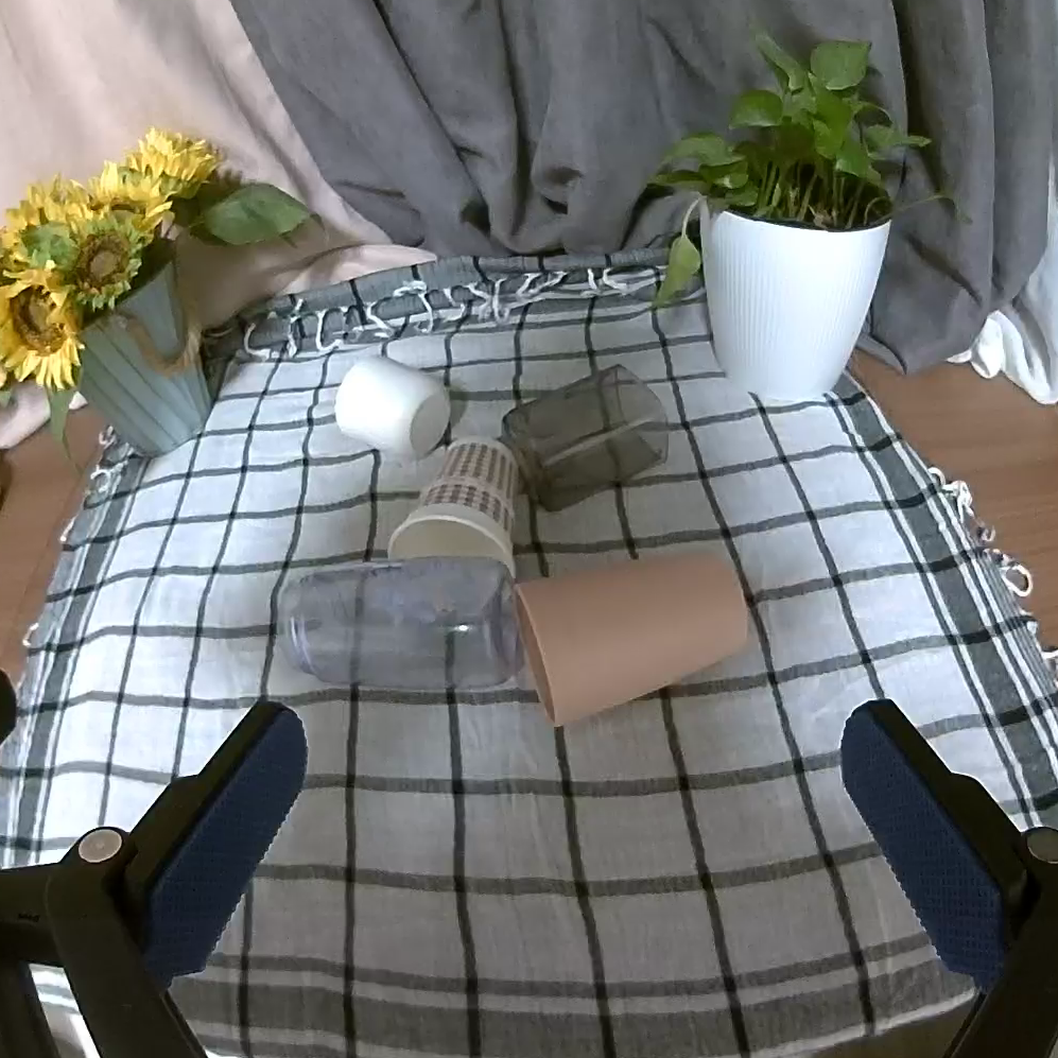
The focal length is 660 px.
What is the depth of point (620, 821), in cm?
29.5
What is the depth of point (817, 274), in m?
0.390
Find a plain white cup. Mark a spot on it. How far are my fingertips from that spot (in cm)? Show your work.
Where the fingertips would meet: at (577, 699), depth ≈ 12.9 cm
Plain white cup: at (394, 409), depth ≈ 44.0 cm
Forward = object depth - fingertip depth = 44.0 - 12.9 = 31.1 cm
Right of the fingertips ≈ -12.5 cm
Down from the fingertips ≈ -11.3 cm
Straight-line distance = sqrt(forward^2 + right^2 + down^2) = sqrt(31.1^2 + (-12.5)^2 + (-11.3)^2) = 35.4 cm
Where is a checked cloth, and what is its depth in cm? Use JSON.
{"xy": [659, 887], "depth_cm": 27.0}
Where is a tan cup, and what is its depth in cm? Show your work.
Location: (612, 634)
Edges: (618, 563), (650, 691)
Size in pixels = sqrt((650 - 618)^2 + (691 - 563)^2) = 132 px
Actual size ≈ 6.4 cm
Distance = focal length * actual size / size in pixels = 660 * 6.4 / 132 = 32.0 cm
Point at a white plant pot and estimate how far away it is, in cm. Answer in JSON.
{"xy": [788, 294], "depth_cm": 40.8}
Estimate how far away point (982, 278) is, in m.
0.420
